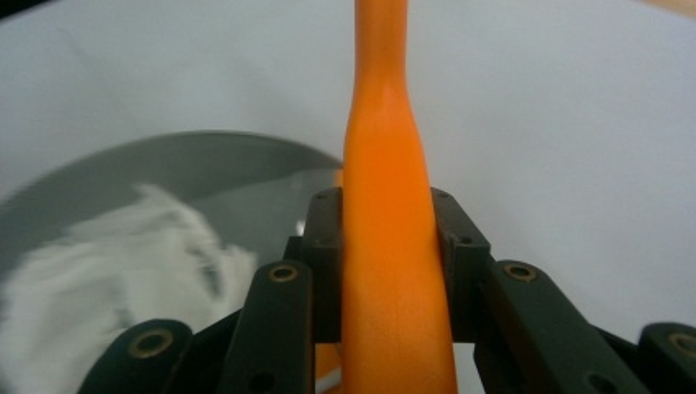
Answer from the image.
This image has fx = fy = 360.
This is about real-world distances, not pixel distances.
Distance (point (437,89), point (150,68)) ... 18.7 centimeters
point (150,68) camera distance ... 23.6 centimeters
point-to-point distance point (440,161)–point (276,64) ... 12.3 centimeters
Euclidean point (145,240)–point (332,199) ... 10.6 centimeters
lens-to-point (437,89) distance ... 20.6 centimeters
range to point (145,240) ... 16.0 centimeters
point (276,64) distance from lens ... 22.8 centimeters
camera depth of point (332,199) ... 10.2 centimeters
